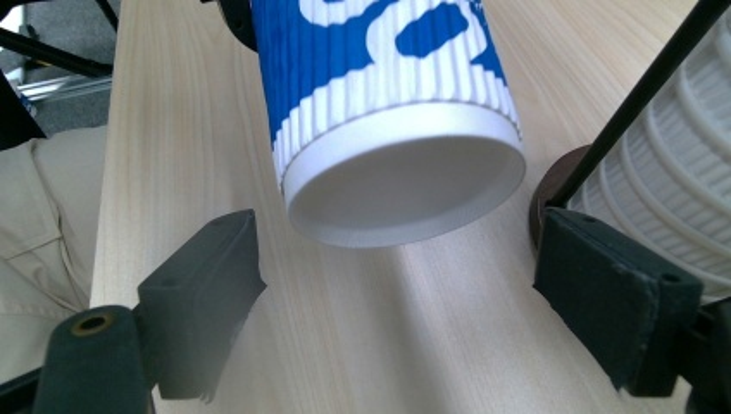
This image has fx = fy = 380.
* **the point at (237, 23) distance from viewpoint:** 113 mm.
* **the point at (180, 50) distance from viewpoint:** 263 mm.
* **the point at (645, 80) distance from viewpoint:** 116 mm.
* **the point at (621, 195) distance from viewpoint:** 138 mm.
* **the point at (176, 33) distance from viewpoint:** 273 mm.
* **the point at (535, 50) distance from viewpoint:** 256 mm.
